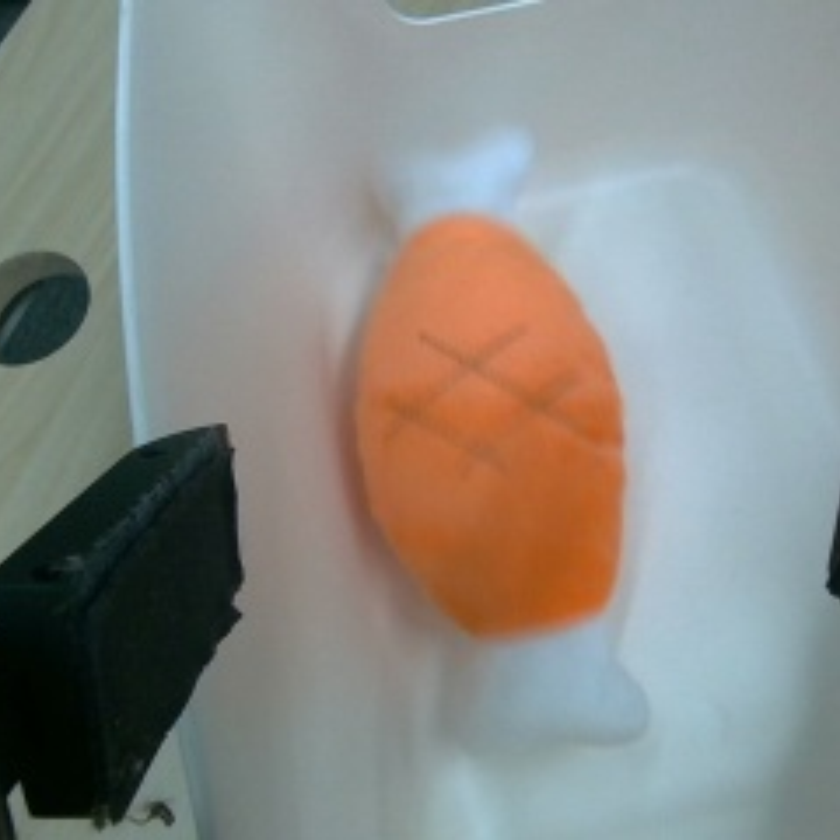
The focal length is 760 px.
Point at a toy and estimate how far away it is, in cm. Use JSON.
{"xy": [495, 428], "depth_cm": 20.3}
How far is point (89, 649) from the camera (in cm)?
6.3
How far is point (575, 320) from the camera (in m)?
0.23
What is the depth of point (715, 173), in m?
0.28
